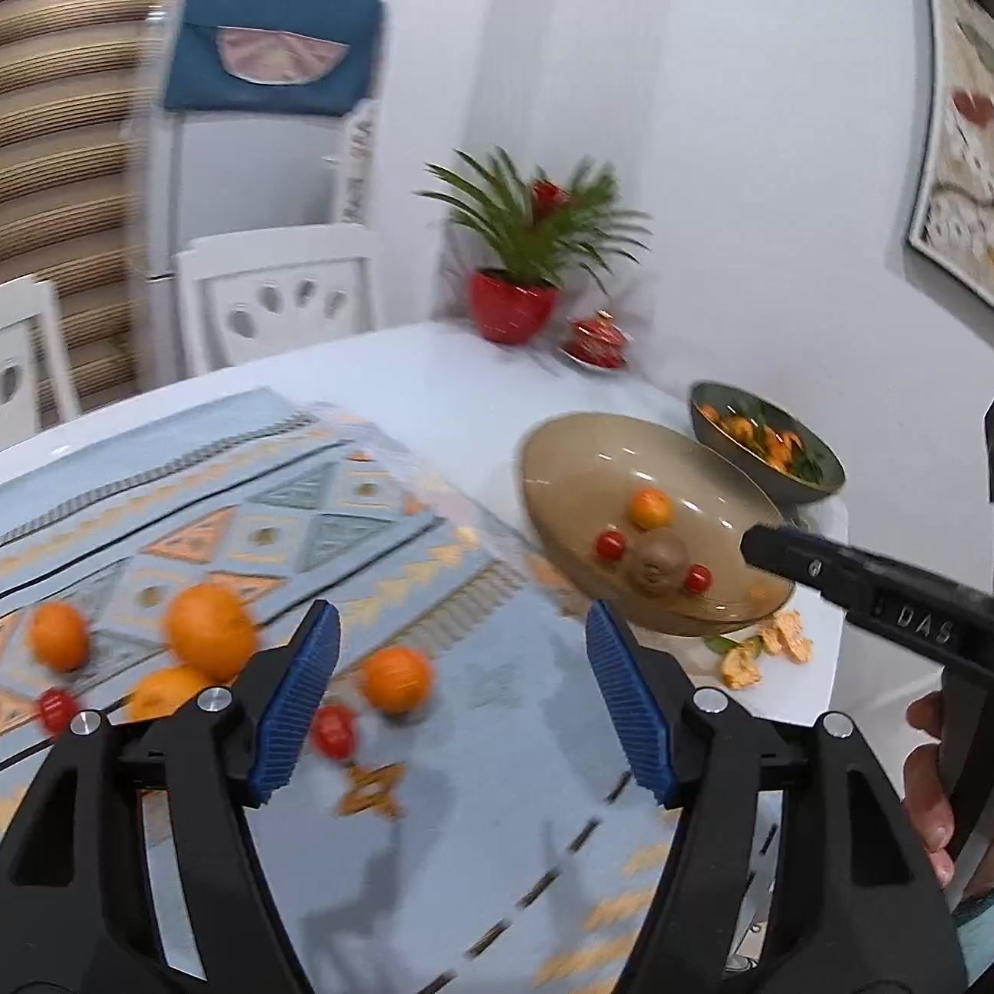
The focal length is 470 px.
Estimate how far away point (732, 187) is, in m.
0.544
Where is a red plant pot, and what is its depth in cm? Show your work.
Location: (508, 312)
Edge pixels: (468, 301), (547, 320)
Size in pixels = sqrt((547 - 468)^2 + (320 - 301)^2) = 81 px
Physical size: about 13.7 cm
Distance from the camera = focal length * physical size / size in pixels = 470 * 13.7 / 81 = 79.5 cm
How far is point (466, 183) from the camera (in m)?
0.613
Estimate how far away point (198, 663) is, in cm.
21.6
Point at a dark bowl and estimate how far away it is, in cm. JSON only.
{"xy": [784, 488], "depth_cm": 47.2}
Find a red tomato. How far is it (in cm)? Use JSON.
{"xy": [334, 729], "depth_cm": 21.8}
